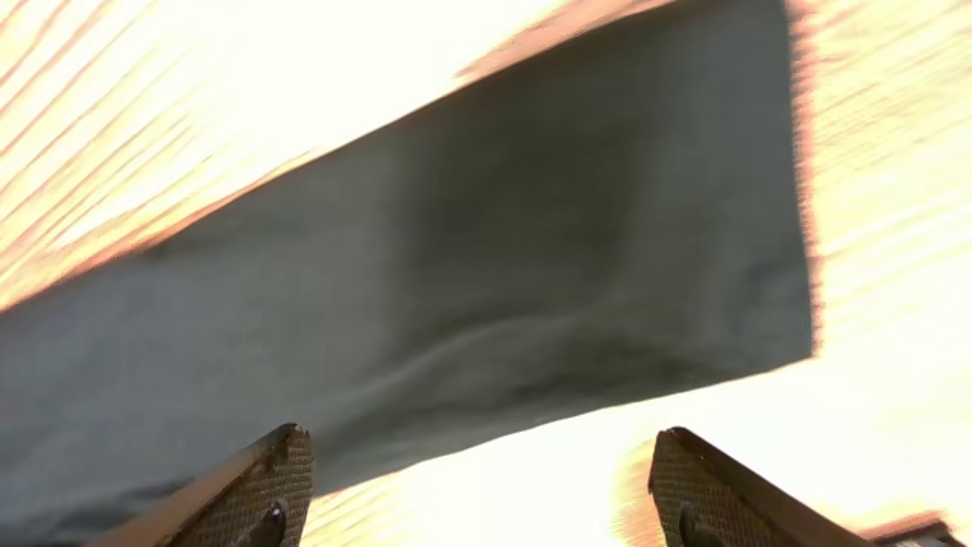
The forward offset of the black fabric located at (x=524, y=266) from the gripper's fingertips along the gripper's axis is 12.3 cm.
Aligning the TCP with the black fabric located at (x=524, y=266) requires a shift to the right.
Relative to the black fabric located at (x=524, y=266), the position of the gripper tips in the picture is lower.
